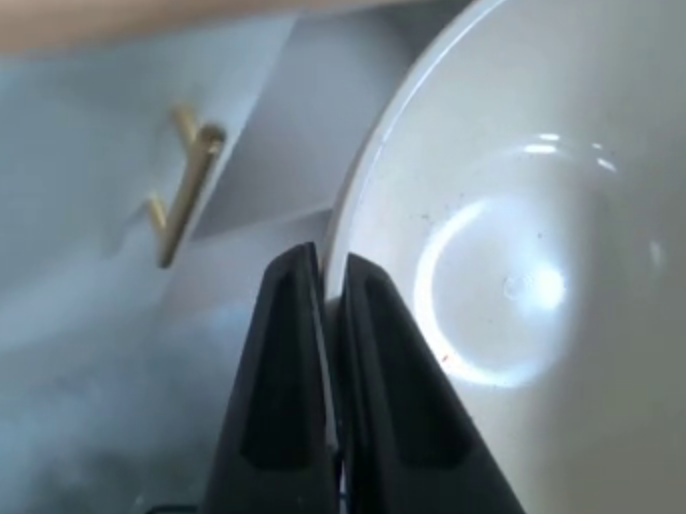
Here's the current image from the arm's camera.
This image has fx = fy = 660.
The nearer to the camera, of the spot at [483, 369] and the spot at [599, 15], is the spot at [599, 15].
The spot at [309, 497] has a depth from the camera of 0.07 meters.
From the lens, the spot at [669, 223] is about 0.18 meters away.
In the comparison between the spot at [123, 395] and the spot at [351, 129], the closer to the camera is the spot at [351, 129].
